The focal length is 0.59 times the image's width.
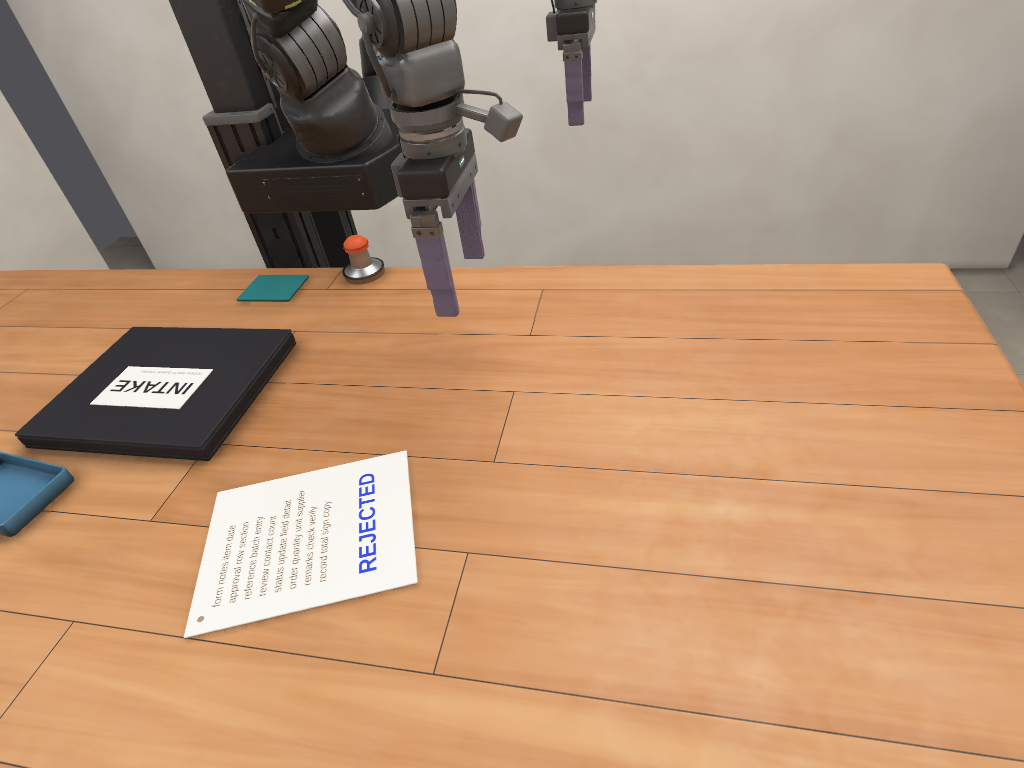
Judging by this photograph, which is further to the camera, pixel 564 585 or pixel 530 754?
pixel 564 585

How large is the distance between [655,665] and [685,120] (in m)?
1.878

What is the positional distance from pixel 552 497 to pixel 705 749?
26.5cm

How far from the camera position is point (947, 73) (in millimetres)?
1766

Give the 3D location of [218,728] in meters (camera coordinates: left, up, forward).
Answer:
(0.241, -0.283, 0.508)

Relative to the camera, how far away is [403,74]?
0.531 m

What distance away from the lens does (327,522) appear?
656mm

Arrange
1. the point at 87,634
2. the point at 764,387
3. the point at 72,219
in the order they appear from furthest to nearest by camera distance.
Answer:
the point at 72,219, the point at 764,387, the point at 87,634

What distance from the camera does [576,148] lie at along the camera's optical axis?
2.107m

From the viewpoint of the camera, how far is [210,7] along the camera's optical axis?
100.5cm

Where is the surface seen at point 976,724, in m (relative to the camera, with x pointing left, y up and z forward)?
(-0.334, -0.245, 0.445)

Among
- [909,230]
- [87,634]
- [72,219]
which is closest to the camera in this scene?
[87,634]

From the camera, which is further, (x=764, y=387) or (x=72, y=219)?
(x=72, y=219)

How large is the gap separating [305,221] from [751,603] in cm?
109.0

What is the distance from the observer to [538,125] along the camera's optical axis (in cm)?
208.1

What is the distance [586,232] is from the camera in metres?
2.303

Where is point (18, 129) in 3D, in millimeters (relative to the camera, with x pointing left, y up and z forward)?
(1747, 901, 2193)

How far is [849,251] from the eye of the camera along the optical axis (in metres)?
2.159

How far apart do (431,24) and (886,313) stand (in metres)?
0.667

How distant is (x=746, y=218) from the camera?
215.2cm

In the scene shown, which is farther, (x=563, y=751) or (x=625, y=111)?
(x=625, y=111)

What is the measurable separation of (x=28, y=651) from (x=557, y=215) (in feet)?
6.585

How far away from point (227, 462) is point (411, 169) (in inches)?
16.70
